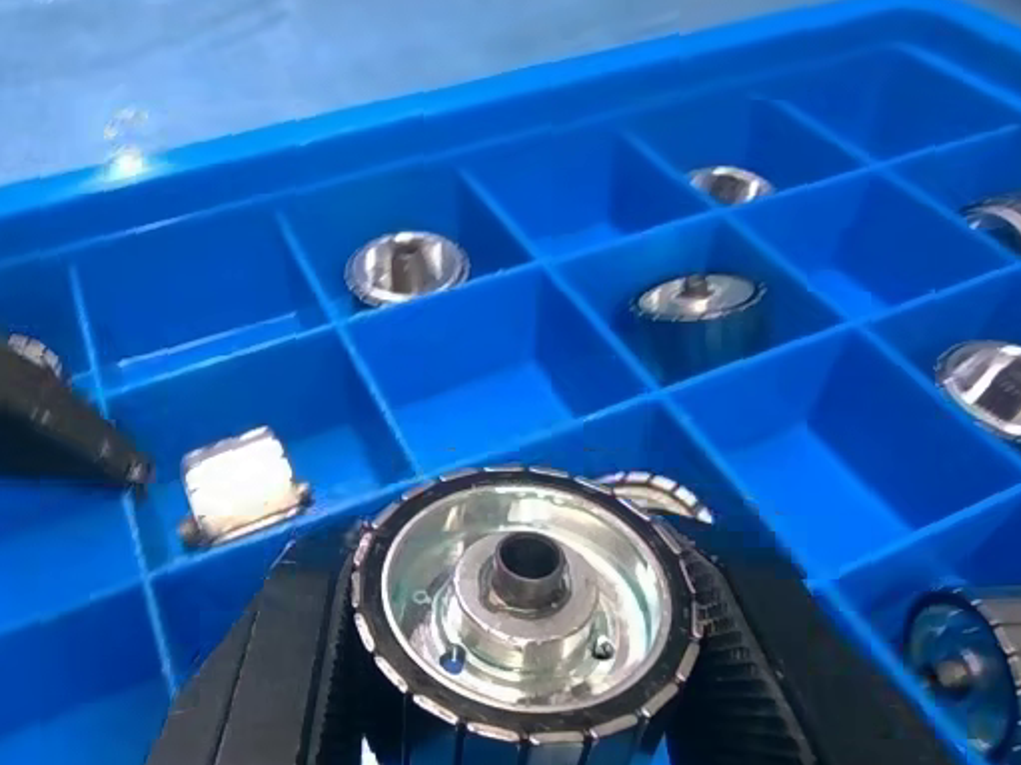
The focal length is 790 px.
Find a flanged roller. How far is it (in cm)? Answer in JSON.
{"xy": [528, 606], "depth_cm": 7.5}
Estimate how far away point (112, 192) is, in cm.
19.7
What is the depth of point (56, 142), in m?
0.340
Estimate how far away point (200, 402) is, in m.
0.189
